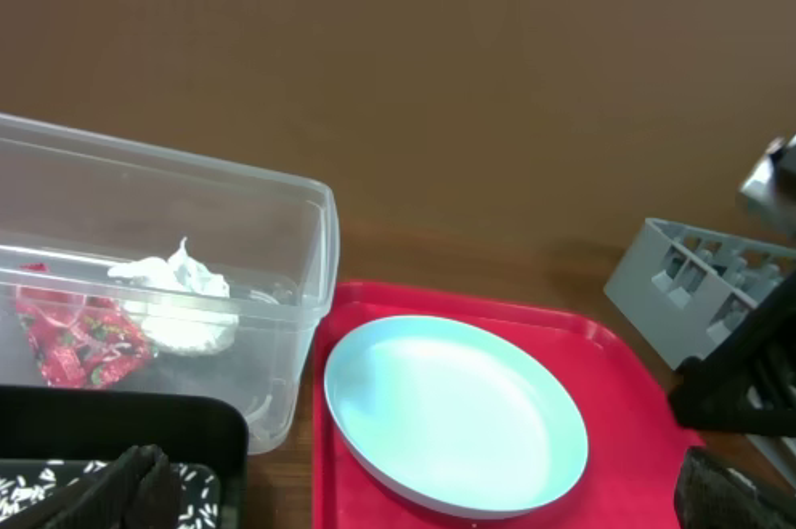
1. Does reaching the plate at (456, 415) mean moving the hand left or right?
right
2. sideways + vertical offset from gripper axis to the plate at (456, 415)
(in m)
right 0.020 m / down 0.171 m
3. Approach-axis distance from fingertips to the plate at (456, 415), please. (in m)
0.222 m
